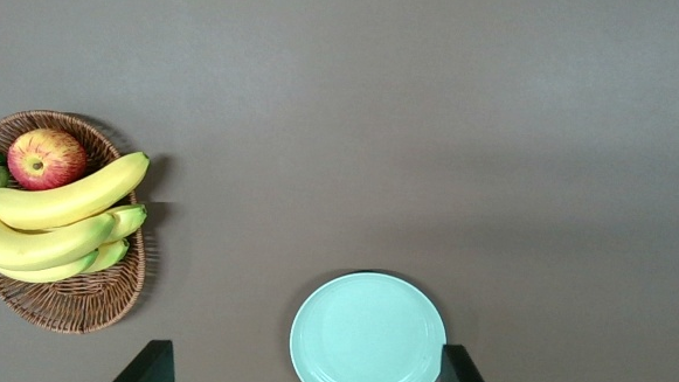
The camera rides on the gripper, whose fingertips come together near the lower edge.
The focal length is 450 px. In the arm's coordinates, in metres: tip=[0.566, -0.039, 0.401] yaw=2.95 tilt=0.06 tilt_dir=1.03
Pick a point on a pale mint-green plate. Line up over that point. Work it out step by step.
Pale mint-green plate: at (368, 333)
Going straight down, the gripper lands at: (335, 200)
Error right in the image ~ 0.040 m
Error up in the image ~ -0.178 m
Image right, in the arm's axes = (cos(yaw), sin(yaw)) = (cos(2.95), sin(2.95)) = (-0.982, 0.190)
Image up, in the arm's axes = (-sin(yaw), cos(yaw)) = (-0.190, -0.982)
Move = error right * image right + error up * image up = 0.040 * (-0.982, 0.190) + (-0.178) * (-0.190, -0.982) = (-0.005, 0.182) m
New position = tip + move = (0.566, -0.039) + (-0.005, 0.182) = (0.561, 0.143) m
Length of the move = sqrt((-0.005)**2 + 0.182**2) = 0.182 m
Lined up already (within 0.02 m)? 0.182 >= 0.02, so no
